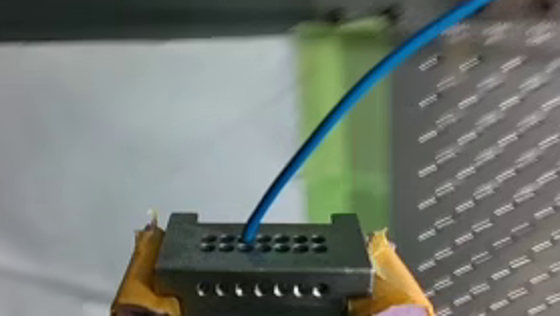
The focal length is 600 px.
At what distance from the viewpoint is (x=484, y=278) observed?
1.156 ft

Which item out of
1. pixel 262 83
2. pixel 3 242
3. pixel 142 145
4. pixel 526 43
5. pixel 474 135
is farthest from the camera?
pixel 3 242

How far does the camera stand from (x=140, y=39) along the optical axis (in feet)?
1.219

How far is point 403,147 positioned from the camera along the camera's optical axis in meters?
0.342

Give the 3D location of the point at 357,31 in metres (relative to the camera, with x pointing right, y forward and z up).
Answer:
(0.042, 0.329, 0.068)

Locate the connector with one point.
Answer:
[264, 246]

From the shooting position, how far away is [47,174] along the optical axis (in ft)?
1.395

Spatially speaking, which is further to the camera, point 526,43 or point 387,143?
point 387,143

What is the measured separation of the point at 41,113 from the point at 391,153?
237 mm

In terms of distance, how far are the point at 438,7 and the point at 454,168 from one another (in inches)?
3.43

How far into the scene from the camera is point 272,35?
1.134ft

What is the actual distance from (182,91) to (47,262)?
18.6 cm

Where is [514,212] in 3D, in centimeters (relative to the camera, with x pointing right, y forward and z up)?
(12.7, 33.6, -3.0)

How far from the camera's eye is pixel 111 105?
39.1 cm

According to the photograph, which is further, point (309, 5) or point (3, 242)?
point (3, 242)

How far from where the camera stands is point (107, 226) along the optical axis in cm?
42.4

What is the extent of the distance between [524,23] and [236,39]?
0.501ft

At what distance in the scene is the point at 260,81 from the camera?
355mm
